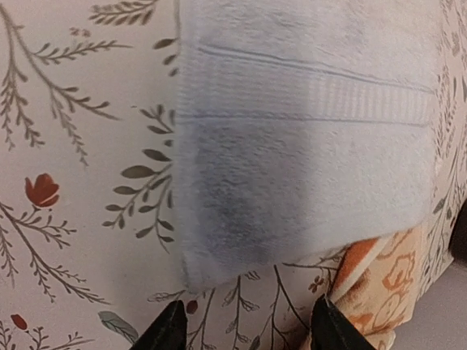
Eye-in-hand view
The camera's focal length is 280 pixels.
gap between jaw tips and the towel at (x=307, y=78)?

About 99 millimetres from the towel at (x=307, y=78).

